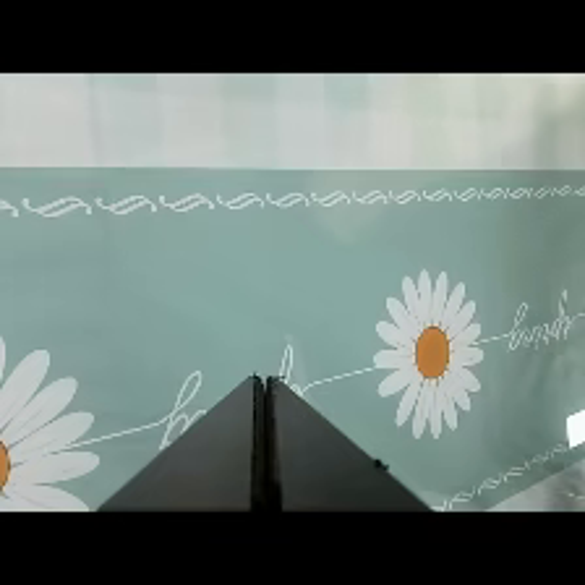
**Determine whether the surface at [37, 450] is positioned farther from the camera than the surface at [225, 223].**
No.

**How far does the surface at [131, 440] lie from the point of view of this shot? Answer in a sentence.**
I'd estimate 12.4 in.

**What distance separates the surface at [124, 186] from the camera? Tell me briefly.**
Roughly 12.3 in from the viewpoint.

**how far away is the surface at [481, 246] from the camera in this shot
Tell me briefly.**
Around 19.0 in.

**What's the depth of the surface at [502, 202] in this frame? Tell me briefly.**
Roughly 19.6 in.

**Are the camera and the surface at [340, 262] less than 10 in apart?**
No.

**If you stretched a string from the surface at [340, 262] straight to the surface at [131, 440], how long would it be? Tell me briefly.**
About 6.7 in, straight-line.

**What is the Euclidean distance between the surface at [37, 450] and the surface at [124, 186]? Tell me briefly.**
Looks like 5.2 in.

